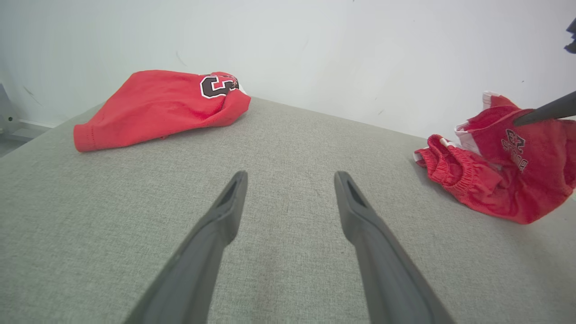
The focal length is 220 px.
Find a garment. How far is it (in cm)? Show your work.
Location: (495, 180)
Opposite edges: (480, 211), (517, 107)
Apparent size = √((517 − 480)² + (211 − 107)²) = 110 px
True size ≈ 13.8 cm
Distance = focal length × true size / apparent size = 220 × 13.8 / 110 = 27.6 cm
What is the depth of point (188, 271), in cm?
5.9
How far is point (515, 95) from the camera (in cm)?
60.1
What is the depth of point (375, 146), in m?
0.374
